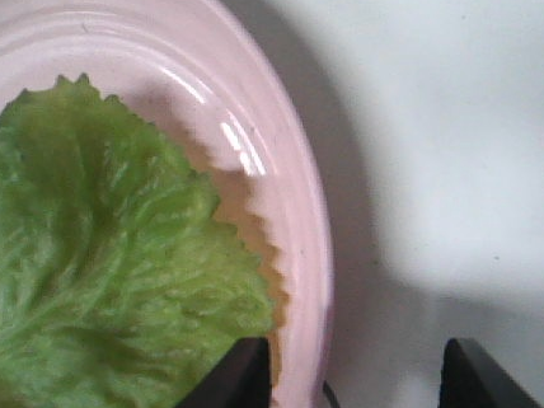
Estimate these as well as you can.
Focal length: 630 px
Prompt: Would you say the pink plate is less than 0.1 m from the gripper's fingertips? Return JSON.
Response: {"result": false}

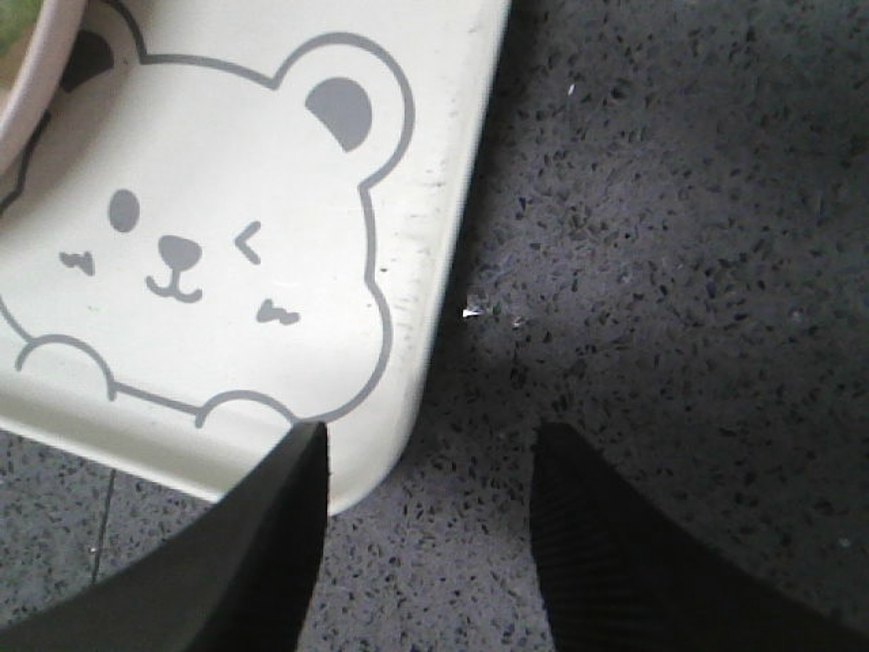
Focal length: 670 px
Prompt: Would you say the tray is less than 0.04 m from the gripper's fingertips? Return JSON.
Response: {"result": false}

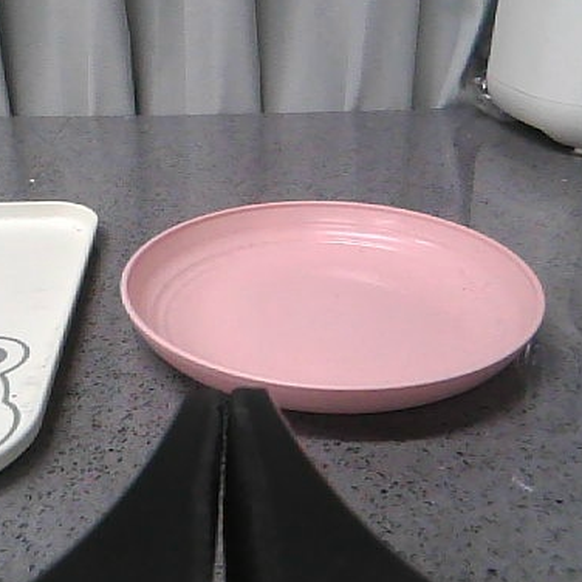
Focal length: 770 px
Prompt: Would you say the pink plate is less than 0.47 m from the gripper's fingertips? Return JSON.
Response: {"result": true}

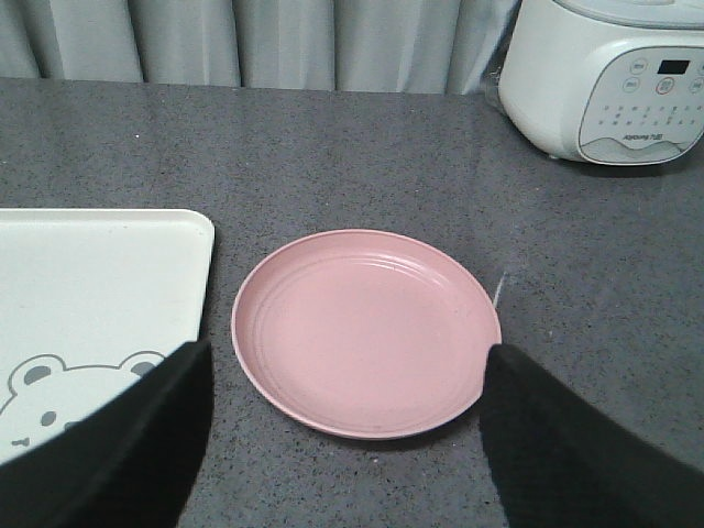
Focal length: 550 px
Prompt: Would you say the pink plate is less than 0.2 m from the gripper's fingertips? Return JSON.
Response: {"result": false}

